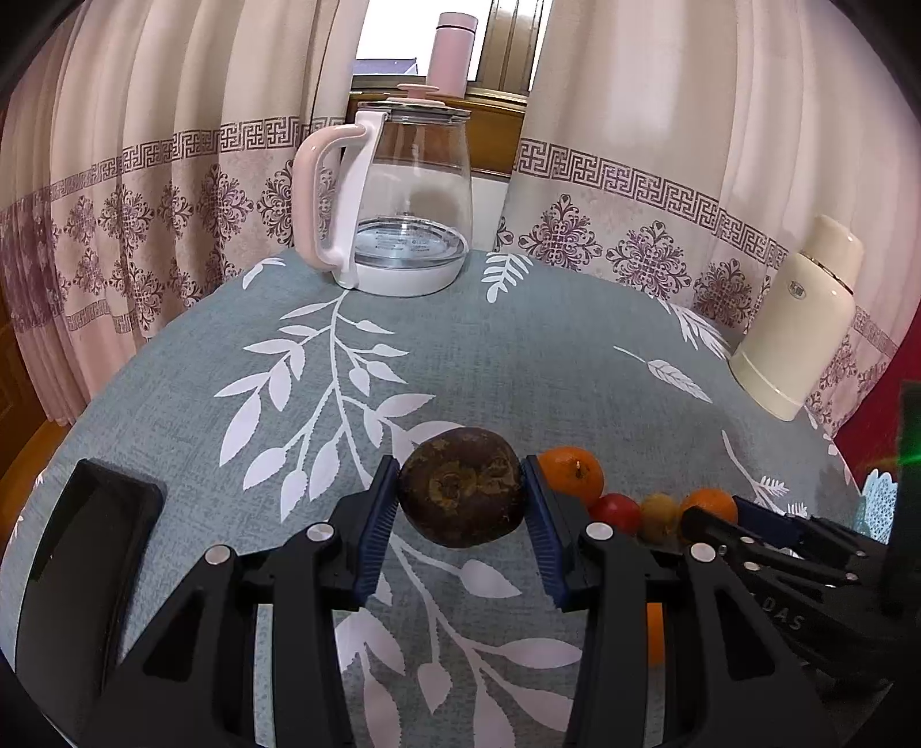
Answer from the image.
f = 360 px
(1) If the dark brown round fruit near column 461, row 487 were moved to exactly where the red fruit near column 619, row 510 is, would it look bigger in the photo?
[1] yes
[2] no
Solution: 2
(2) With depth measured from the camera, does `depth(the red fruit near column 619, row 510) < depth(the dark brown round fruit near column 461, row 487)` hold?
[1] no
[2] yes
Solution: 1
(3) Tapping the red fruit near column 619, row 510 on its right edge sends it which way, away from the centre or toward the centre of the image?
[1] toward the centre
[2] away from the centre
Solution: 1
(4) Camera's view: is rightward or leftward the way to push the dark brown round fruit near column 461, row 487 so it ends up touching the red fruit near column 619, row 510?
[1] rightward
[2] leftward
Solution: 1
